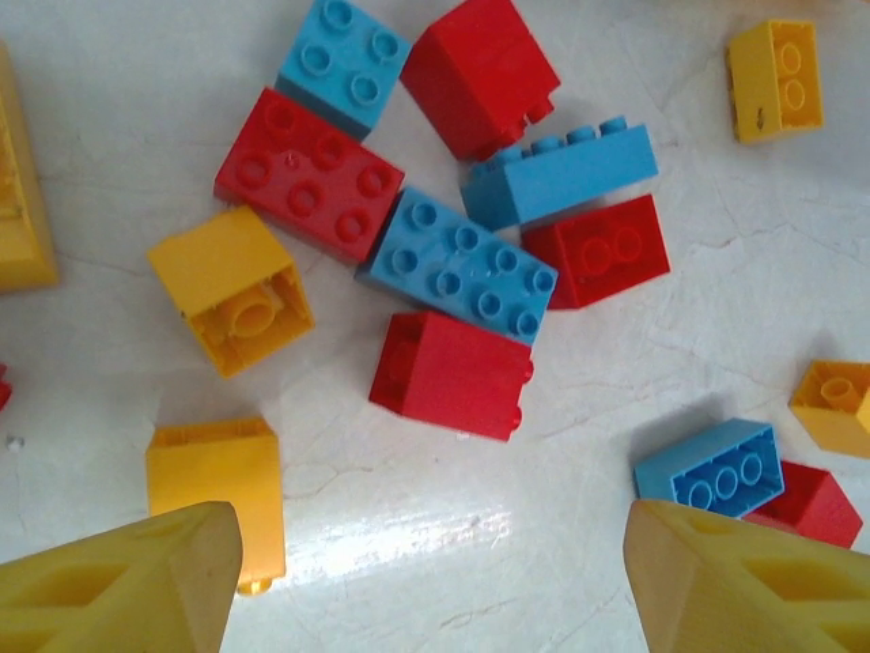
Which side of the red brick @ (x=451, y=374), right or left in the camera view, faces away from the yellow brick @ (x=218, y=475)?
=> right
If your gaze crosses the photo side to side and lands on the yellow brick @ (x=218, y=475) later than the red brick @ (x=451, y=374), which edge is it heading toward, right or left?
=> left
